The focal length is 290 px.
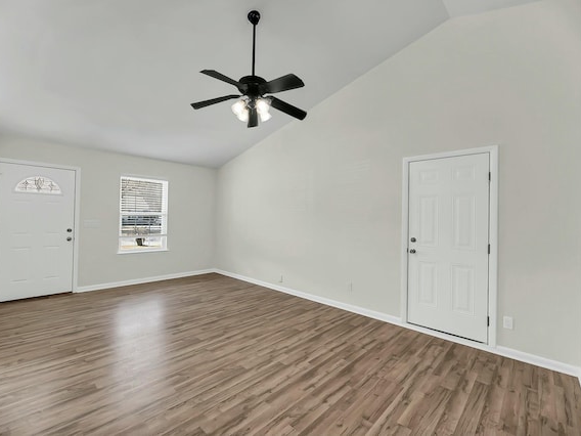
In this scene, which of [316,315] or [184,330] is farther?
[316,315]

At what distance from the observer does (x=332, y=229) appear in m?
4.50

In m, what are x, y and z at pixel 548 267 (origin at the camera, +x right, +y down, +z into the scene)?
(2.43, 0.47, 2.83)

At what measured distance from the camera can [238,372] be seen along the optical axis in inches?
99.3

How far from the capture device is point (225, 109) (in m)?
4.35

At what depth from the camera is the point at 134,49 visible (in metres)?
2.93

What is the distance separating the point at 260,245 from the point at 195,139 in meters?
2.29

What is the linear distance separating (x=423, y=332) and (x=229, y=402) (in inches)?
98.3

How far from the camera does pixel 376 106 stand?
13.1ft

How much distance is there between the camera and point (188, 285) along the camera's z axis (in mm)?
5547

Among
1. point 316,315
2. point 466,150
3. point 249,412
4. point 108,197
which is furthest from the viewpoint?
point 108,197

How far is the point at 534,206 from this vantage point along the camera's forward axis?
2.90 m

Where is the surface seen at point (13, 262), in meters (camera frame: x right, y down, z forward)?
(-4.17, 0.67, 4.21)

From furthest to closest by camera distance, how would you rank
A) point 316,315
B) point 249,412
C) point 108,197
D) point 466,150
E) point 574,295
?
point 108,197 → point 316,315 → point 466,150 → point 574,295 → point 249,412

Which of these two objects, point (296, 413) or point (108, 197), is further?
point (108, 197)

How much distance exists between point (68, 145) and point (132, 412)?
4556mm

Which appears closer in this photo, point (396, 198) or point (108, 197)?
point (396, 198)

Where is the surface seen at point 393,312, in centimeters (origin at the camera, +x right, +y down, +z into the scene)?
(133, 123, 383)

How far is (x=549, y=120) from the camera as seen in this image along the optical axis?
2837mm

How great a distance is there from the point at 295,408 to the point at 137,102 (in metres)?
3.95

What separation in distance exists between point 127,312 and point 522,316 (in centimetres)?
466

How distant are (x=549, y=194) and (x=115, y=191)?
6.19 m

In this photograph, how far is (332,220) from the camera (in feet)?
14.8
